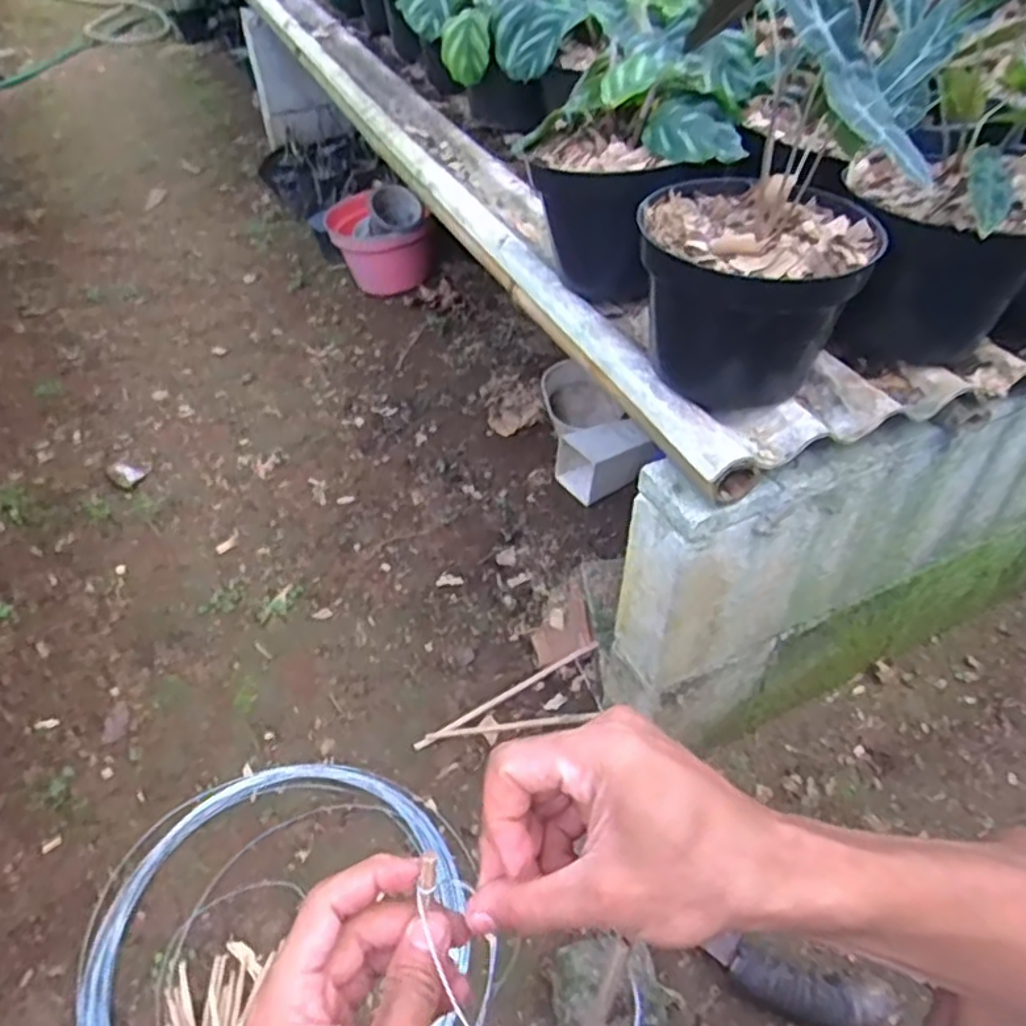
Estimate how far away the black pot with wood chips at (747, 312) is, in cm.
60.5
